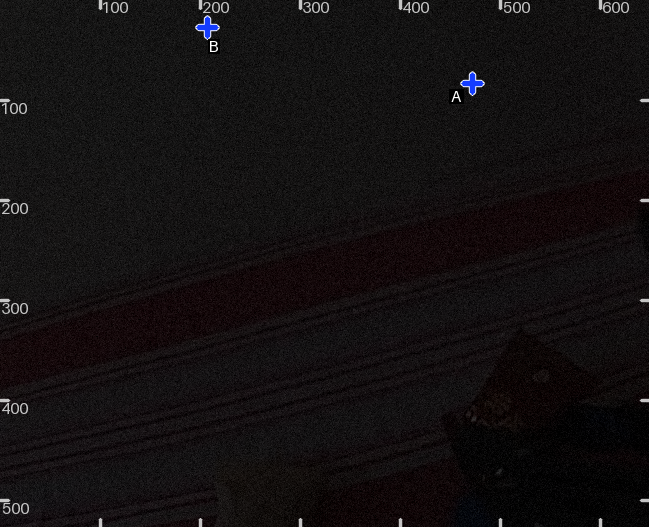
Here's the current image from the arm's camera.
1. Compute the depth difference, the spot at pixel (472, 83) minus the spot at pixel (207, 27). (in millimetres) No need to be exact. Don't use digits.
Seventy-seven millimetres
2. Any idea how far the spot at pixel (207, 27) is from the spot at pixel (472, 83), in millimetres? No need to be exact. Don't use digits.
One hundred ninety-one millimetres
